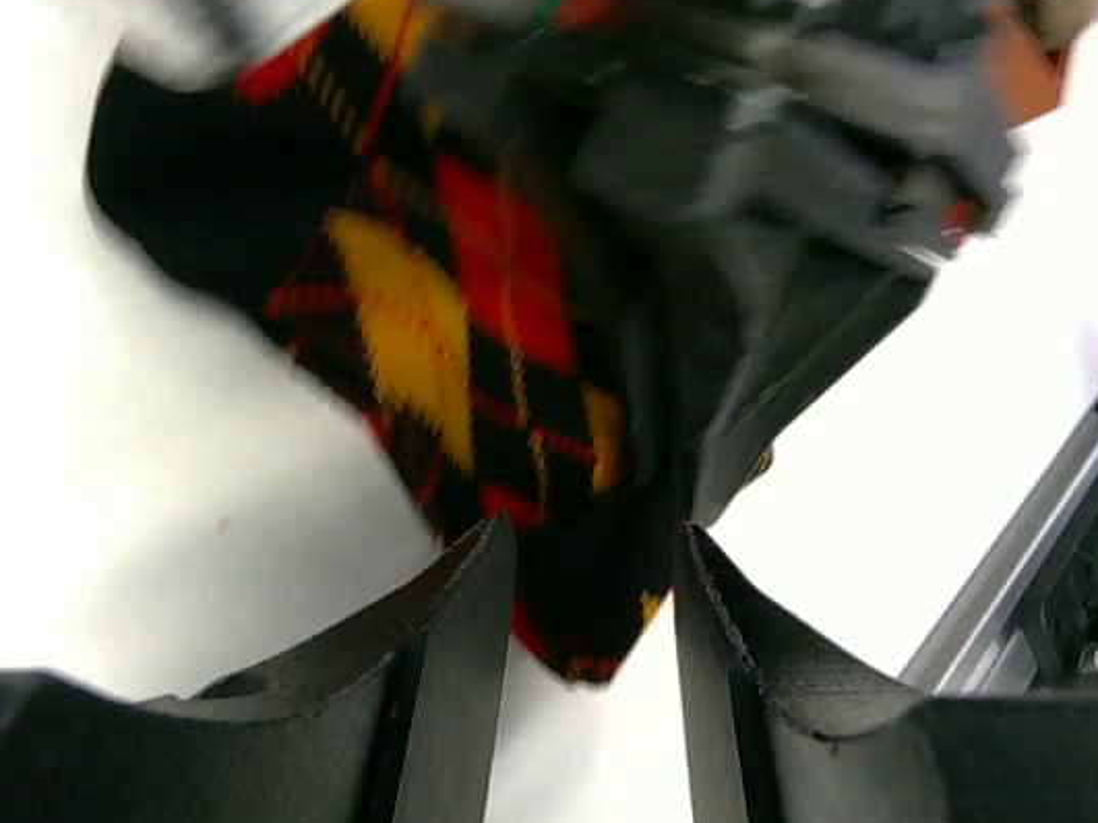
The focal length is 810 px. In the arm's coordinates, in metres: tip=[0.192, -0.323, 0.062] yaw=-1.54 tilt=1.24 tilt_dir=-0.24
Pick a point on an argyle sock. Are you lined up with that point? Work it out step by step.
Argyle sock: at (416, 269)
Spot straight below the gripper: (464, 560)
Error right in the image ≈ -0.024 m
Error up in the image ≈ 0.060 m
Image right, in the arm's axes = (cos(yaw), sin(yaw)) = (cos(-1.54), sin(-1.54)) = (0.031, -1.000)
Image up, in the arm's axes = (-sin(yaw), cos(yaw)) = (1.000, 0.031)
Move = error right × image right + error up × image up = -0.024 × (0.031, -1.000) + 0.060 × (1.000, 0.031) = (0.059, 0.026) m
Target = tip + move = (0.192, -0.323) + (0.059, 0.026) = (0.251, -0.297) m
Length of the move = √(0.059² + 0.026²) = 0.064 m
Lined up (within 0.02 m)? 0.064 ≥ 0.02, so no
